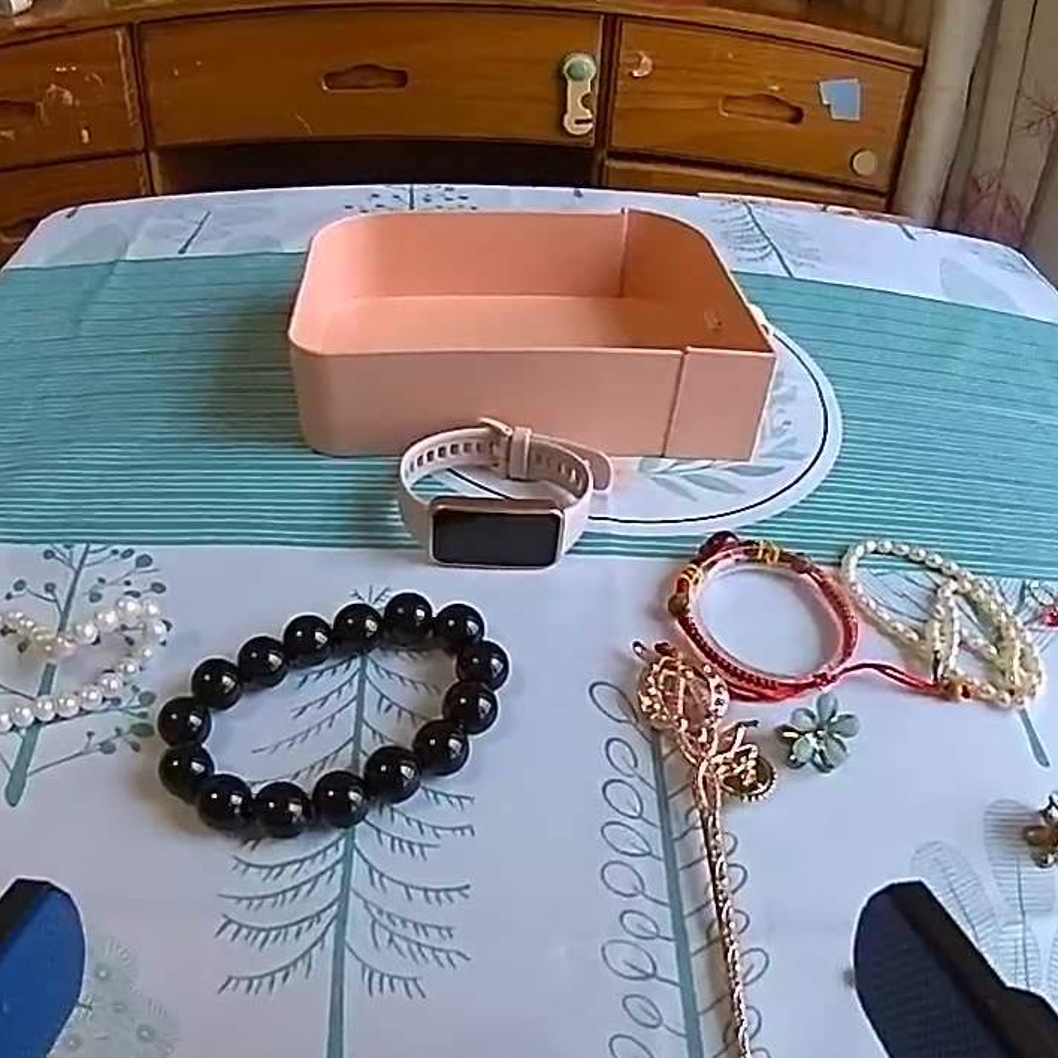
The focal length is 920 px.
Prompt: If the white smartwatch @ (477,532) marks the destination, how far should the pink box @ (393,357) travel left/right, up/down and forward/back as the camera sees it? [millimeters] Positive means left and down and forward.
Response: (-29, +63, -15)

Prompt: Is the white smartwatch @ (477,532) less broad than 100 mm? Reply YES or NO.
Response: YES

